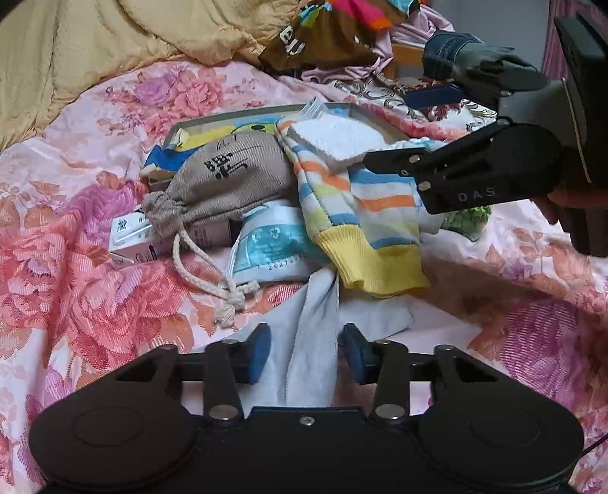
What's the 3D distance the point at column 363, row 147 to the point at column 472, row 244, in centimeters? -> Around 16.6 cm, point to point.
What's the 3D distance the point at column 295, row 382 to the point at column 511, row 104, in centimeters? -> Around 21.4 cm, point to point.
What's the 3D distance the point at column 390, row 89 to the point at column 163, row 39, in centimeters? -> Around 64.6 cm, point to point.
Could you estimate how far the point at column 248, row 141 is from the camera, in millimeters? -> 207 mm.
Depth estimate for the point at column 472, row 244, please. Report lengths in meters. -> The depth is 0.275 m.
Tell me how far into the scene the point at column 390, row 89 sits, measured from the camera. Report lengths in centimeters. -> About 52.9 cm from the camera.
